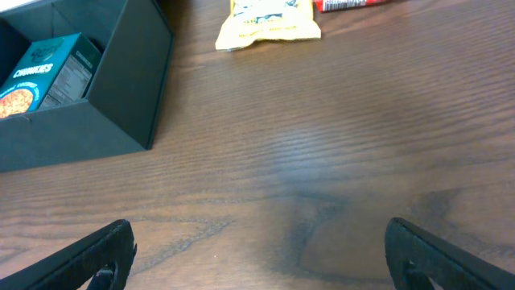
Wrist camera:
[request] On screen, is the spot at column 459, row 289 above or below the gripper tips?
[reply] Below
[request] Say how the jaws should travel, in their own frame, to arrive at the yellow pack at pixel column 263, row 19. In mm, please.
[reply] Right 7 mm, up 76 mm, forward 234 mm
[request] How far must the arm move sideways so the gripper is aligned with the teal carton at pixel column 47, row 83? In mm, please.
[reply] Left 229 mm
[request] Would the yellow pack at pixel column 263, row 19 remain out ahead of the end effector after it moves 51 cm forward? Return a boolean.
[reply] False
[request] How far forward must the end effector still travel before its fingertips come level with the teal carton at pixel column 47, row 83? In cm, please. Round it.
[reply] 21 cm
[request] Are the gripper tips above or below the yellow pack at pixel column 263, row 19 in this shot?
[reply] Below
